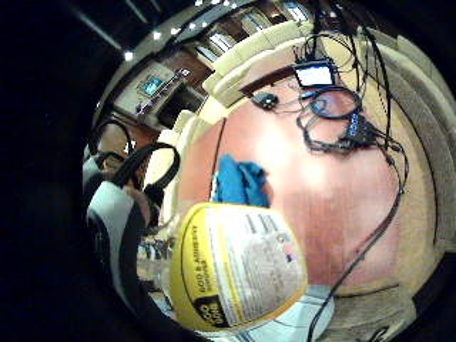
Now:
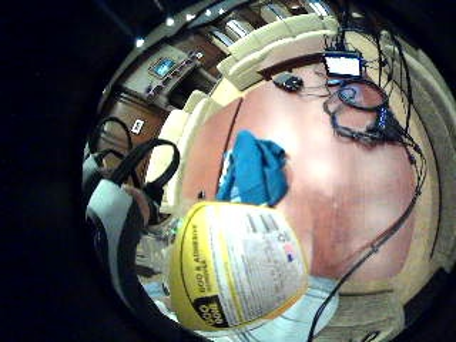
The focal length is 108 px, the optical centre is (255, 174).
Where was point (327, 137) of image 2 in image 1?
[301, 153]
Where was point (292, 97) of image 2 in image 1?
[269, 115]
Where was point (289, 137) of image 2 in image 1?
[267, 156]
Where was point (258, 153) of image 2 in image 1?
[239, 175]
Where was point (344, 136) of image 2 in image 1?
[316, 150]
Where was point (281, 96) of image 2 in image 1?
[259, 115]
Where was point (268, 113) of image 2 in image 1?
[248, 133]
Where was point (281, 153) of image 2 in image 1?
[260, 172]
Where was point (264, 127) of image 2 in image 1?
[244, 148]
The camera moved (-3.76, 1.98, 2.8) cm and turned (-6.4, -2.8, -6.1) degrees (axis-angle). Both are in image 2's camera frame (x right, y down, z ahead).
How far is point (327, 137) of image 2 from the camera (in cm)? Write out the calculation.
Match in image 1: (301, 153)
Lens distortion: too large to triangulate
Depth: about 22.5 cm
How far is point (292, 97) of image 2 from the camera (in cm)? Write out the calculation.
Match in image 1: (269, 115)
Lens distortion: too large to triangulate
Depth: about 31.6 cm
